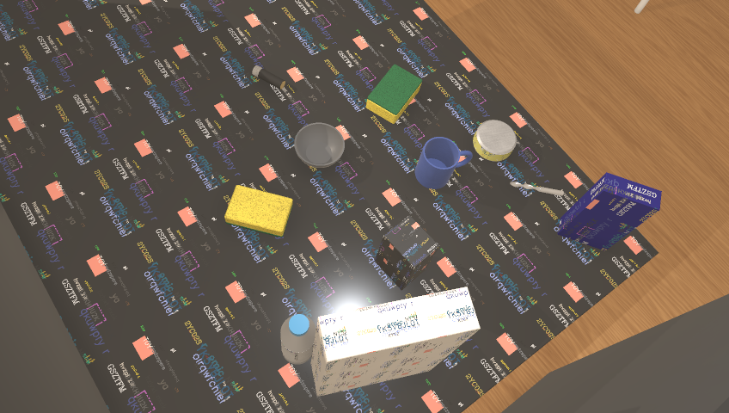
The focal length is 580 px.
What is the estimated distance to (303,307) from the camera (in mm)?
1024

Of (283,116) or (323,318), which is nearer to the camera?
(323,318)

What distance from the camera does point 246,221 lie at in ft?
3.448

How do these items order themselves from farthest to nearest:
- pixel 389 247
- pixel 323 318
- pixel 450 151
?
pixel 450 151 > pixel 389 247 > pixel 323 318

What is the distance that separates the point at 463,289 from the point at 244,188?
50.4 cm

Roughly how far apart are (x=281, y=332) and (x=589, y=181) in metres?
0.722

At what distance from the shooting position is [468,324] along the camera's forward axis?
0.729 m

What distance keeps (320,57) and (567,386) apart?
953 millimetres

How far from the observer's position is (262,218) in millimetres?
1058

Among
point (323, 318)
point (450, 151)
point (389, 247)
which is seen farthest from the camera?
point (450, 151)

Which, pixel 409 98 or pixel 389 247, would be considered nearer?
pixel 389 247

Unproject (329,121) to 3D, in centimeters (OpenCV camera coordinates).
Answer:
(-7.2, -17.6, 119.9)

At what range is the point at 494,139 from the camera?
1.184 metres

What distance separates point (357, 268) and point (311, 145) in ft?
0.891

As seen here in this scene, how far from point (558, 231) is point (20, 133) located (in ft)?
3.485

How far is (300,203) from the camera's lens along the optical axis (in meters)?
1.111

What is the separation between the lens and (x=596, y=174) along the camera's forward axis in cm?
217.2

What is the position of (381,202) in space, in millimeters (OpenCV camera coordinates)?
(33, -8, 1132)

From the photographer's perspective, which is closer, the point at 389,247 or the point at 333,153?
the point at 389,247

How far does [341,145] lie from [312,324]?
39.9 centimetres

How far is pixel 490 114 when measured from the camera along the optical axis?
125.5 cm

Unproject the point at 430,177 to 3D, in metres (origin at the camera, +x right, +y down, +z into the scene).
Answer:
(0.128, -0.056, 1.121)

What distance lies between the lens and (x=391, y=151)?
1.186 meters
